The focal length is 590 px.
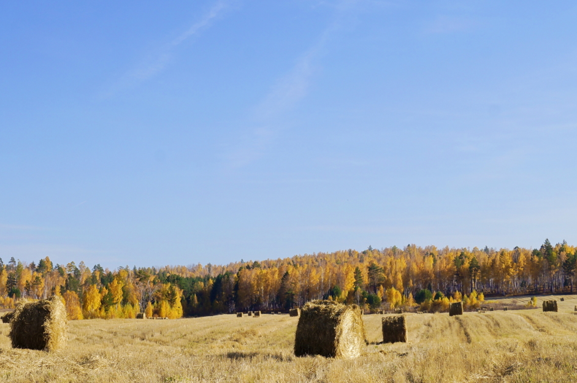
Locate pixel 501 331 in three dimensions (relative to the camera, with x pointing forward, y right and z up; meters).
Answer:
(39.50, 13.64, -9.13)

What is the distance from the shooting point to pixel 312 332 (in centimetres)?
2342

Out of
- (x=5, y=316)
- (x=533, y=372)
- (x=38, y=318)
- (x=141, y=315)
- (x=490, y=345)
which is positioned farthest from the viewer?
(x=141, y=315)

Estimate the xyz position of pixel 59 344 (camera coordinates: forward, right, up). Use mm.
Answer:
(23818, -9577, -6443)

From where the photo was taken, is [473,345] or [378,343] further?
[378,343]

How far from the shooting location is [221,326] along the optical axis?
4294 centimetres

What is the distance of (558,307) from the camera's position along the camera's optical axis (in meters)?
71.0

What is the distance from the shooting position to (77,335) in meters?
31.2

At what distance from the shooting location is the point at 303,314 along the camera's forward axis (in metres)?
24.4

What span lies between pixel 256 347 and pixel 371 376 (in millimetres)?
13117

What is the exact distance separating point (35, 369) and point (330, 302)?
12295 millimetres

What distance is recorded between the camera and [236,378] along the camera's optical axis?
1418 centimetres

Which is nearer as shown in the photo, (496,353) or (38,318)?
(496,353)

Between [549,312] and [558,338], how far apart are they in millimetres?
40080

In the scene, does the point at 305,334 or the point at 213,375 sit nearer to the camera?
the point at 213,375

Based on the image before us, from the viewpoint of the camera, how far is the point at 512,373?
1371 centimetres

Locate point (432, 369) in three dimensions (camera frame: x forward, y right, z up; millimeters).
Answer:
(14310, 3377, -4230)

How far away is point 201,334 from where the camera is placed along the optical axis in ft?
111

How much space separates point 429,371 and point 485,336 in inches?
990

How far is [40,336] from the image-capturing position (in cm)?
2325

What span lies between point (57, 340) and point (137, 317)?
51.1 m

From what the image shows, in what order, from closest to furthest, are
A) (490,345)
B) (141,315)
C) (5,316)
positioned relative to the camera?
(490,345), (5,316), (141,315)

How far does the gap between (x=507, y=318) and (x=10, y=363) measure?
43.2 meters
